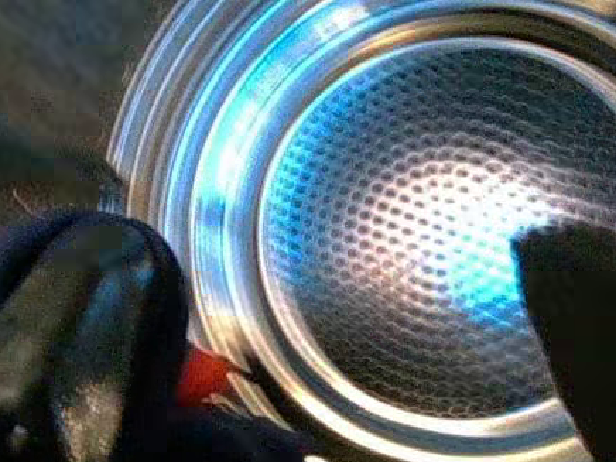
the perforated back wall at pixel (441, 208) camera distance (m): 0.497
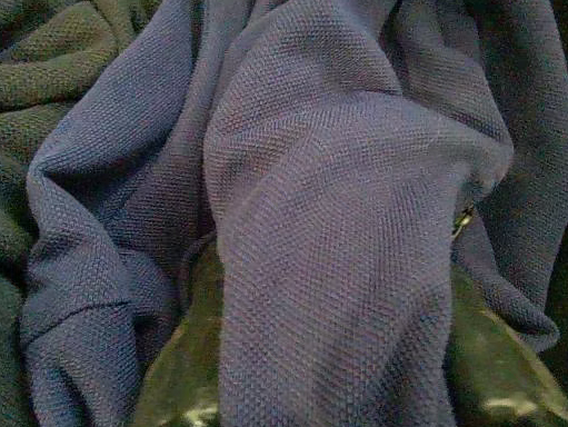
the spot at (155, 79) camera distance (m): 0.091
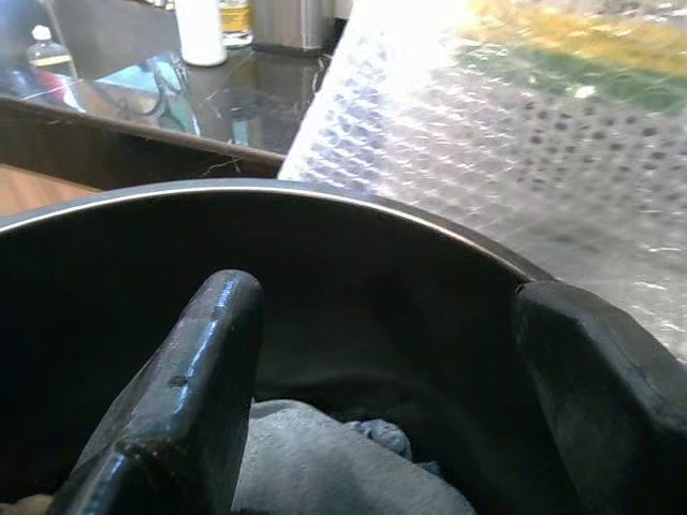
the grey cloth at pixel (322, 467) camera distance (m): 0.242
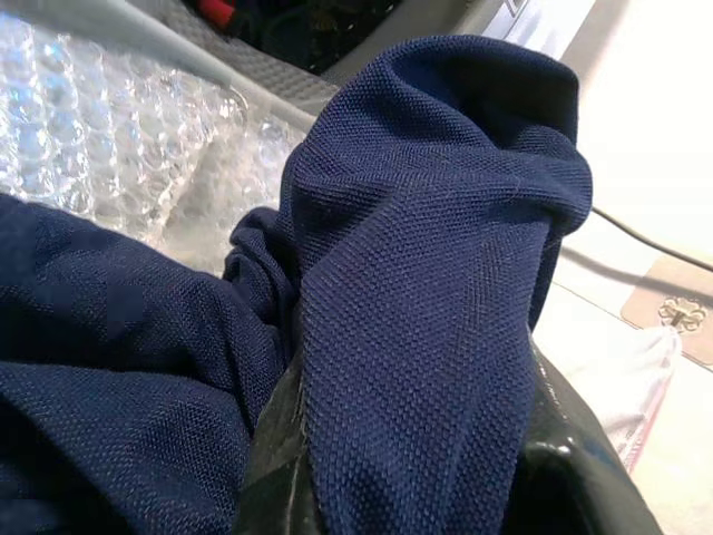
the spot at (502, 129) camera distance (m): 0.098
